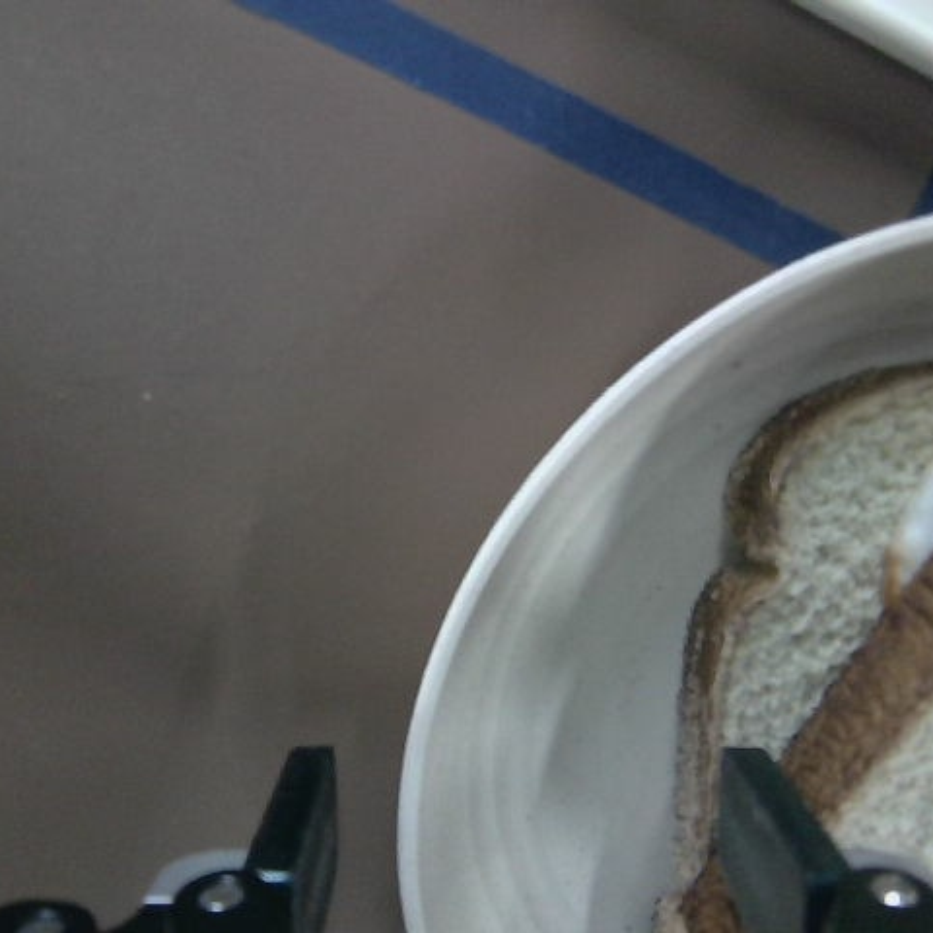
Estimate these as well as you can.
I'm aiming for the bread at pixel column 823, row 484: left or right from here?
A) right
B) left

A)

